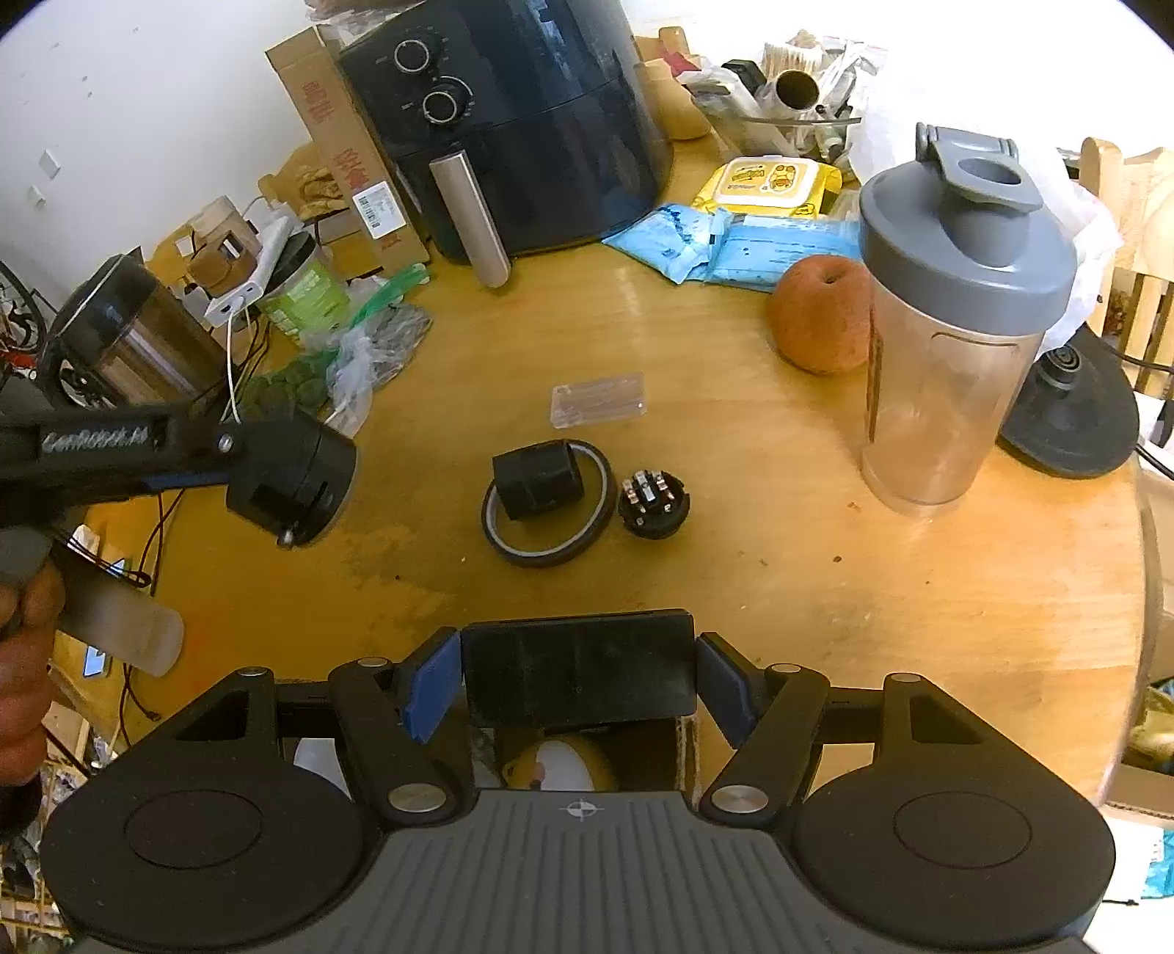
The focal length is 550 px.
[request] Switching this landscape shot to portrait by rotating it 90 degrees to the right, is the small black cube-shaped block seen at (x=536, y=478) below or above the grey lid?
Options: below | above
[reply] above
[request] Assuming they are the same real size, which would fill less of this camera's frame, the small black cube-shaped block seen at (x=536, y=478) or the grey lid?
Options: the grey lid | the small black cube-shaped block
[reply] the small black cube-shaped block
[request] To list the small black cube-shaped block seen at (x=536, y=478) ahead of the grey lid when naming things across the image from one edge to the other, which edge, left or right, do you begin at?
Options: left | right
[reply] left
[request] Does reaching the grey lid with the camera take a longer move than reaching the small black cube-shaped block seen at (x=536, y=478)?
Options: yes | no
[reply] no
